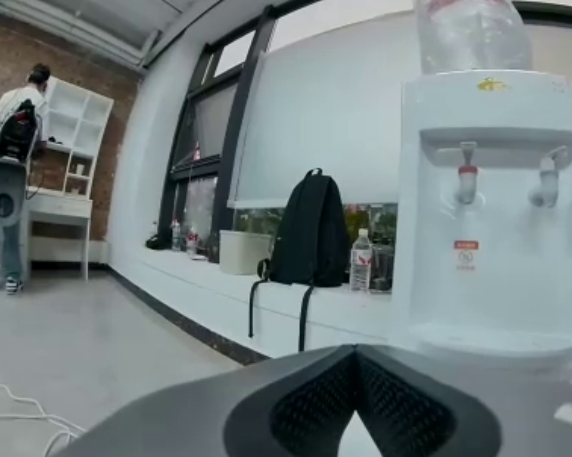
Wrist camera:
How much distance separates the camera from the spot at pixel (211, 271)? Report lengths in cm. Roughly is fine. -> 118 centimetres
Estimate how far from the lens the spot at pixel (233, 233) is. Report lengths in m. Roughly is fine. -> 1.09 metres
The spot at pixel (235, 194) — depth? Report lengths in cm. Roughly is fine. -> 165 centimetres
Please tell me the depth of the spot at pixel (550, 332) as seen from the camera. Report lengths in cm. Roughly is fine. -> 16 centimetres
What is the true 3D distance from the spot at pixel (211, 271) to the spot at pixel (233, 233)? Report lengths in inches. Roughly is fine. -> 10 inches
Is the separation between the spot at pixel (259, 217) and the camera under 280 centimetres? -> yes
